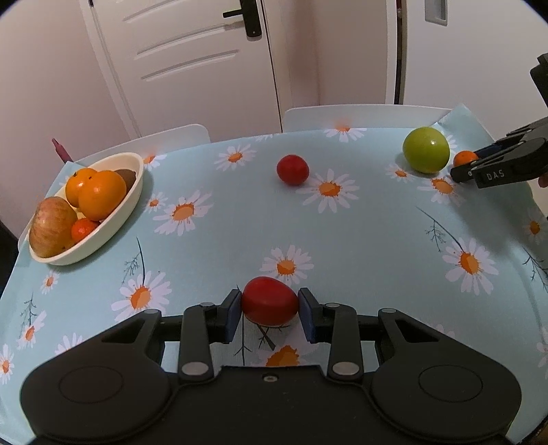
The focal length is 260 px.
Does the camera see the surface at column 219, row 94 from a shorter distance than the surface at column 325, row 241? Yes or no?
no
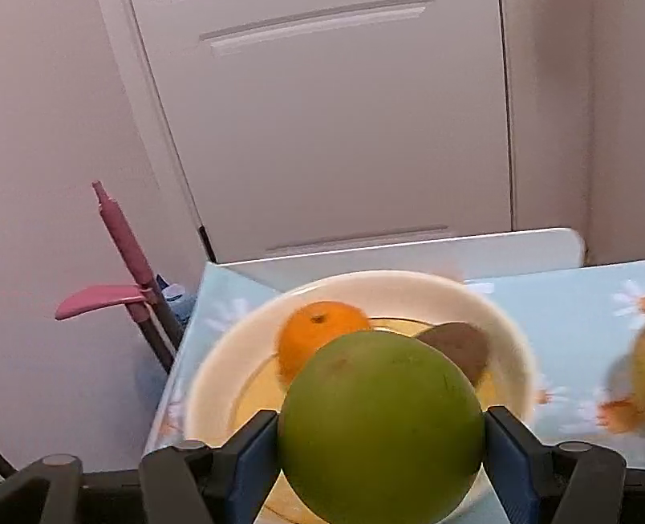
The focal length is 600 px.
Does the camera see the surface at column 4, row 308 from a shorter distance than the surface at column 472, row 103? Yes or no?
yes
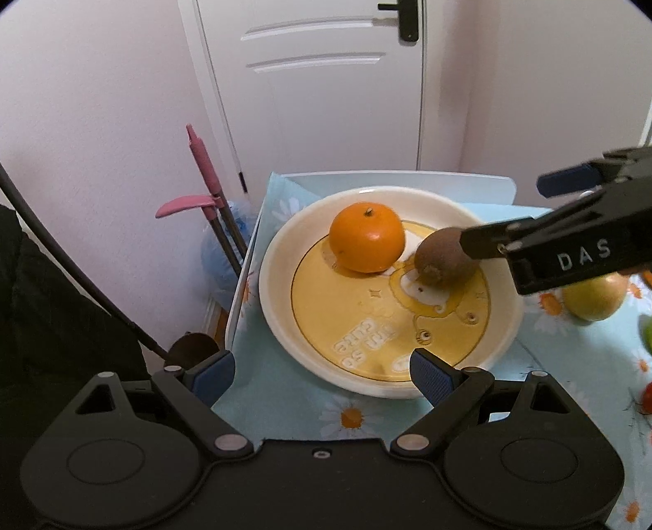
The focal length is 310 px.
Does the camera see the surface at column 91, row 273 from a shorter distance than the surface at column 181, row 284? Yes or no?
yes
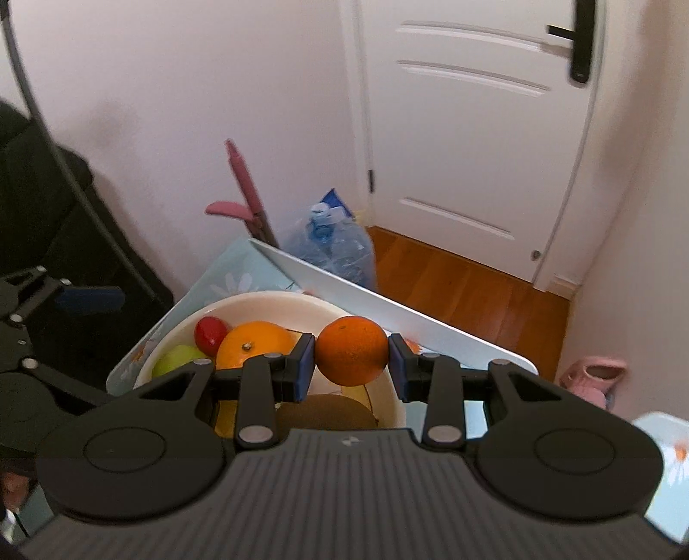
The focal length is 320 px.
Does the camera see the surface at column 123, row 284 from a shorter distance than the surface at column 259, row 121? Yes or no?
yes
